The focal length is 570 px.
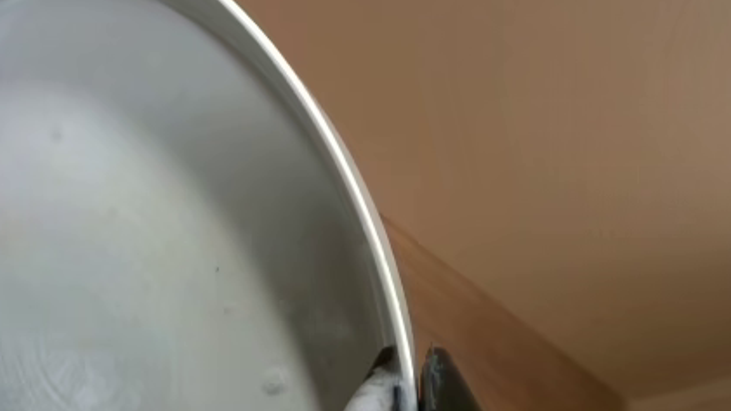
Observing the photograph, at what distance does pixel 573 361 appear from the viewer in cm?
82.6

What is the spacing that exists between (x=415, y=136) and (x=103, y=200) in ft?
1.411

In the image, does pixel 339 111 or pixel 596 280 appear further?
pixel 596 280

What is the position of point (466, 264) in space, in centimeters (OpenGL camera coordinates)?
(12.4, -7.2, -69.0)

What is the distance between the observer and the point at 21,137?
14.3 cm

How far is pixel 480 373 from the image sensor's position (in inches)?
25.36

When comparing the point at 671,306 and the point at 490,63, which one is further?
the point at 671,306

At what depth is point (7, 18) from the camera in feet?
0.432

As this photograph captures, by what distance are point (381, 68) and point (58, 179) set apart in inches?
14.99

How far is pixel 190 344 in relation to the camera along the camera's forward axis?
0.136 m

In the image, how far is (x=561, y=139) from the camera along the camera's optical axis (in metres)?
0.526

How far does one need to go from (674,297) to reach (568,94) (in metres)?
0.355

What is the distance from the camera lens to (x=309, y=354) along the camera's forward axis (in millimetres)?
124

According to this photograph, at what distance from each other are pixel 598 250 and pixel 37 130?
2.006 ft

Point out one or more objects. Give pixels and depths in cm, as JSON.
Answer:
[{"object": "plate", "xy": [72, 203], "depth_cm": 14.2}]

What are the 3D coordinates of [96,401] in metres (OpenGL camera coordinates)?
(-0.066, -0.048, -0.148)

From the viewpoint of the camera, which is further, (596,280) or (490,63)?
(596,280)

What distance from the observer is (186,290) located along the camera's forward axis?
0.441 ft
